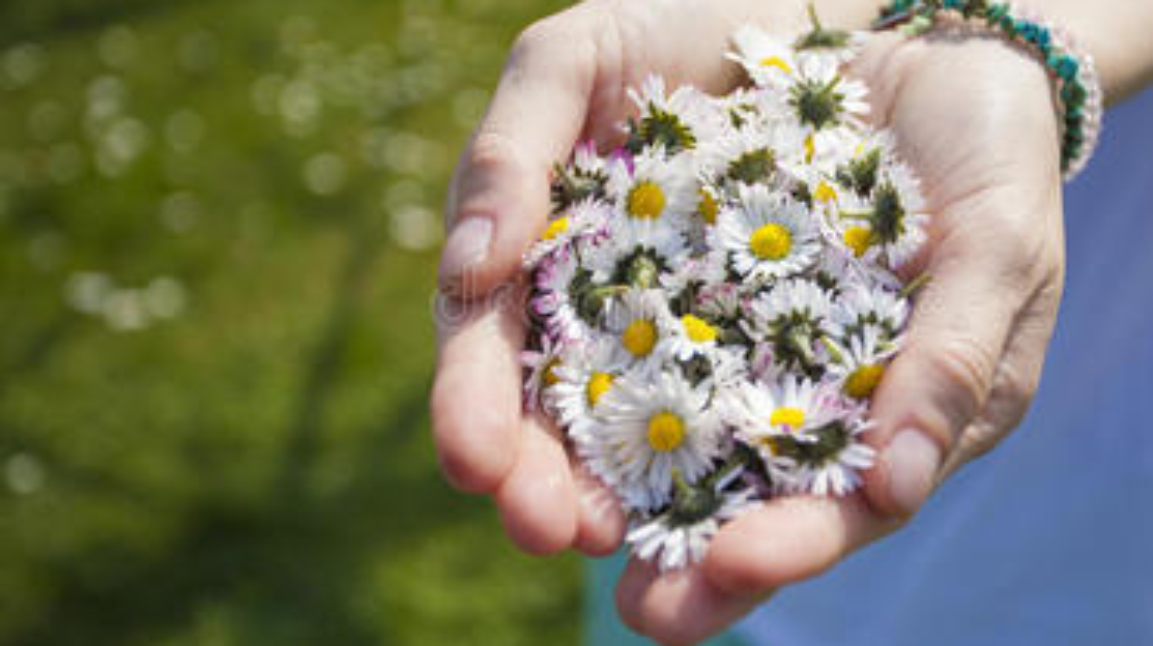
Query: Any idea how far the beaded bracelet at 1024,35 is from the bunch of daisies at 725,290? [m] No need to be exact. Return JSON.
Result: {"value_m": 0.09}
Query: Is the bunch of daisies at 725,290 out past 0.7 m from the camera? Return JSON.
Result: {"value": false}
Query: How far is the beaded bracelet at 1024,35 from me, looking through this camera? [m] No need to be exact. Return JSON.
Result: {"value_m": 0.39}
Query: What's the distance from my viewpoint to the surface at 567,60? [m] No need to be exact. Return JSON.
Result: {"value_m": 0.38}
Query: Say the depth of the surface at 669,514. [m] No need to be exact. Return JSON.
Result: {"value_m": 0.36}
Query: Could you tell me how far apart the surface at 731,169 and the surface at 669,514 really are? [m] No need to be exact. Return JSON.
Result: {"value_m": 0.09}
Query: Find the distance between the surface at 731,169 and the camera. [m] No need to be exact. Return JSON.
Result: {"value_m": 0.41}
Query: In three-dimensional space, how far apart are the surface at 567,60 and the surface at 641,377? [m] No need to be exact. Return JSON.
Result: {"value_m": 0.07}
